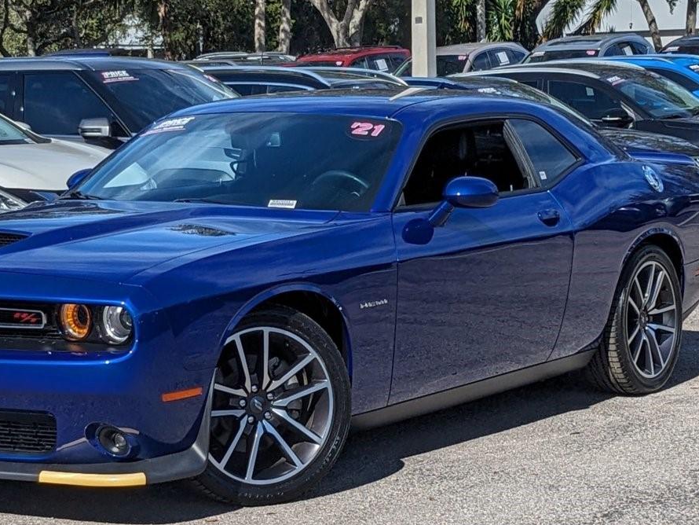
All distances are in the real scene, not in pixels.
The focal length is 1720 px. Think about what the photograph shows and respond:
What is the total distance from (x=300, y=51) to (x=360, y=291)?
5442cm

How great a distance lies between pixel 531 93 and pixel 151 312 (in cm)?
762

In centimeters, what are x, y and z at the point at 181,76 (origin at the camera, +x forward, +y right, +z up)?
(1341, -131, 145)

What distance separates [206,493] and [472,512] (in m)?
0.92

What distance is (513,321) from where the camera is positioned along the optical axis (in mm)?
7168

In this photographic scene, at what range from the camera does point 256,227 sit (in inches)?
249

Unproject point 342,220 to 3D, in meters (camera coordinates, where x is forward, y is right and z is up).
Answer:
(6.51, -0.03, 0.16)

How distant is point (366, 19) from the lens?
59.5 meters

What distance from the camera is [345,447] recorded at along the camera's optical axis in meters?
7.04

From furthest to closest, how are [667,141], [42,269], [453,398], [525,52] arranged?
[525,52] → [667,141] → [453,398] → [42,269]

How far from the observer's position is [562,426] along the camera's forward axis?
293 inches

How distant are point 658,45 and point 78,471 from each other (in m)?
48.7

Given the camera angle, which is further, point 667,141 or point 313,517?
point 667,141

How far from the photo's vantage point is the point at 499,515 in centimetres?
594

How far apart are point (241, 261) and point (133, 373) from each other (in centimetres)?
64

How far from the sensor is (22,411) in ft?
18.2

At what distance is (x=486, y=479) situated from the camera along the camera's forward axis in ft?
21.3

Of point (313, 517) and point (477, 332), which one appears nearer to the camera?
point (313, 517)

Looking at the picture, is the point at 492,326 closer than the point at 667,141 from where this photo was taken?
Yes

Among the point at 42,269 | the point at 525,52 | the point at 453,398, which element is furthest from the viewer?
the point at 525,52

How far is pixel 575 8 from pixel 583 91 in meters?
32.2

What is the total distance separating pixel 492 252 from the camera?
703 cm

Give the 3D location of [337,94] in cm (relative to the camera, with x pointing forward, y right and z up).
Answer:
(756, -5, 74)
